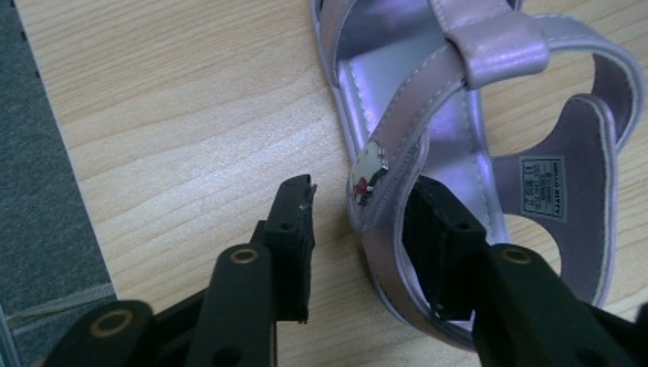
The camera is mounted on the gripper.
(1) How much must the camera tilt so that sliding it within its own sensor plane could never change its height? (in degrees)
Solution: Roughly 4 deg.
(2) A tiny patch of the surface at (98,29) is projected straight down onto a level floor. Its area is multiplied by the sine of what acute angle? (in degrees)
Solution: Roughly 90 deg.
